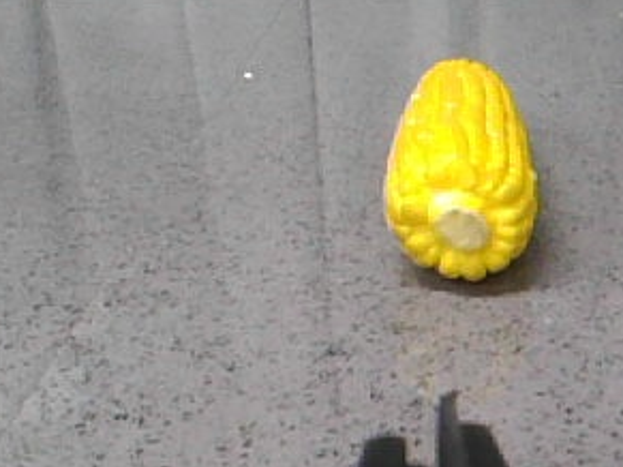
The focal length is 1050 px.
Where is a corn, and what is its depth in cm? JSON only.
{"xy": [461, 168], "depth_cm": 33.3}
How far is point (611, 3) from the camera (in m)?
0.72
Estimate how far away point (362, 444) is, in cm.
27.4
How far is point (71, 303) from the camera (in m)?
0.35
